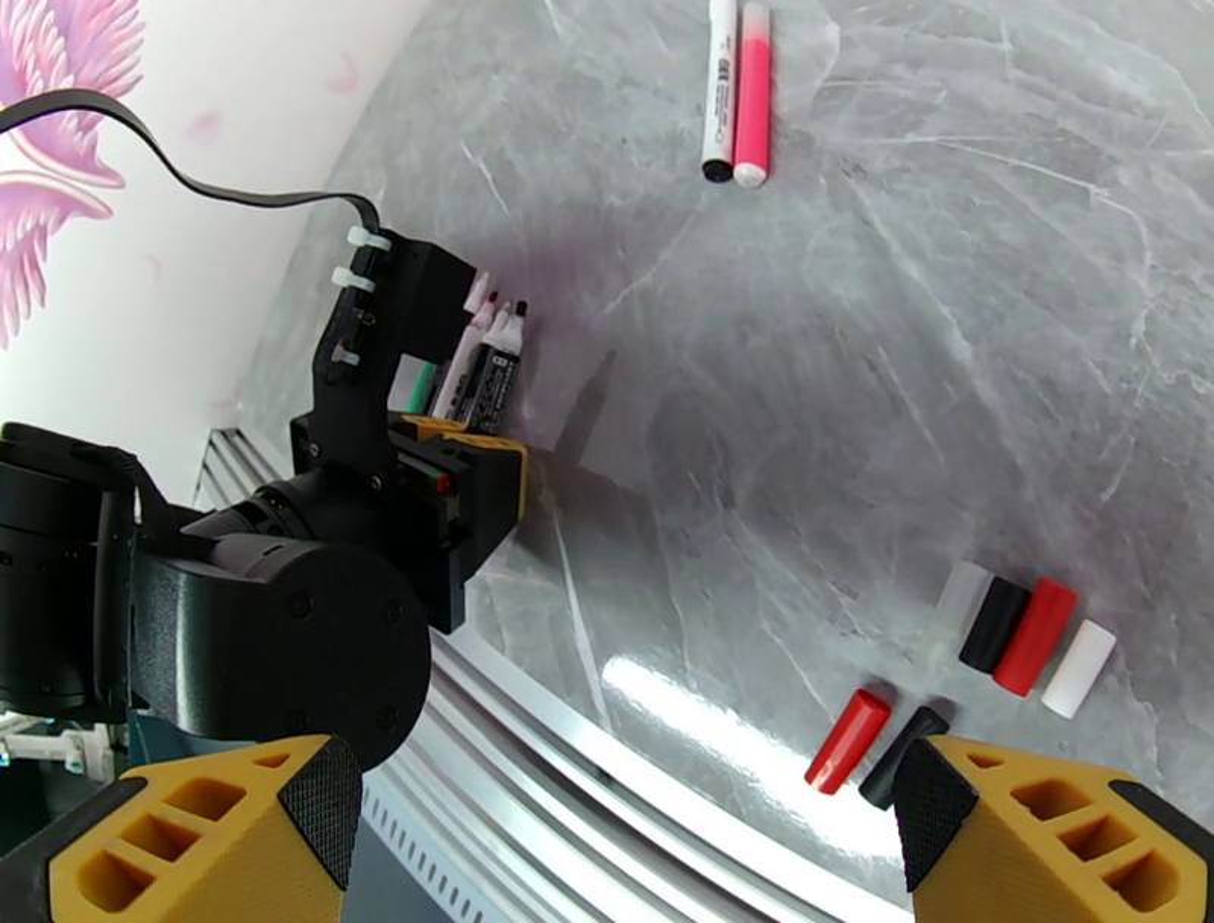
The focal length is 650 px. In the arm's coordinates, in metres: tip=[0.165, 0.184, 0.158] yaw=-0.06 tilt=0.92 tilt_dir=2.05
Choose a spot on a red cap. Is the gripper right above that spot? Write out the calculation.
Red cap: pixel (865, 712)
Where the gripper would land: (859, 693)
Error right in the picture: about 0.003 m
Error up in the picture: about -0.007 m
Picture right, in the arm's axes = (cos(yaw), sin(yaw)) = (cos(-0.06), sin(-0.06)) = (0.998, -0.060)
Picture up, in the arm's axes = (-sin(yaw), cos(yaw)) = (0.060, 0.998)
Move = error right * picture right + error up * picture up = 0.003 * (0.998, -0.060) + (-0.007) * (0.060, 0.998) = (0.003, -0.007) m
Goal = tip + move = (0.165, 0.184) + (0.003, -0.007) = (0.168, 0.177) m
Distance to move = sqrt(0.003^2 + (-0.007)^2) = 0.008 m
Lined up (within 0.02 m)? 0.008 < 0.02, so yes
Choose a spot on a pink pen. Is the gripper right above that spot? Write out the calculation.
Pink pen: pixel (751, 146)
Where the gripper would land: (859, 693)
Error right in the picture: about -0.019 m
Error up in the picture: about 0.240 m
Picture right, in the arm's axes = (cos(yaw), sin(yaw)) = (cos(-0.06), sin(-0.06)) = (0.998, -0.060)
Picture up, in the arm's axes = (-sin(yaw), cos(yaw)) = (0.060, 0.998)
Move = error right * picture right + error up * picture up = -0.019 * (0.998, -0.060) + 0.240 * (0.060, 0.998) = (-0.005, 0.241) m
Goal = tip + move = (0.165, 0.184) + (-0.005, 0.241) = (0.160, 0.425) m
Distance to move = sqrt((-0.005)^2 + 0.241^2) = 0.241 m
Lined up (within 0.02 m)? 0.241 >= 0.02, so no
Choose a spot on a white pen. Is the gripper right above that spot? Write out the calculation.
White pen: pixel (723, 120)
Where the gripper would land: (859, 693)
Error right in the picture: about -0.032 m
Error up in the picture: about 0.264 m
Picture right, in the arm's axes = (cos(yaw), sin(yaw)) = (cos(-0.06), sin(-0.06)) = (0.998, -0.060)
Picture up, in the arm's axes = (-sin(yaw), cos(yaw)) = (0.060, 0.998)
Move = error right * picture right + error up * picture up = -0.032 * (0.998, -0.060) + 0.264 * (0.060, 0.998) = (-0.016, 0.265) m
Goal = tip + move = (0.165, 0.184) + (-0.016, 0.265) = (0.149, 0.449) m
Distance to move = sqrt((-0.016)^2 + 0.265^2) = 0.265 m
Lined up (within 0.02 m)? 0.265 >= 0.02, so no
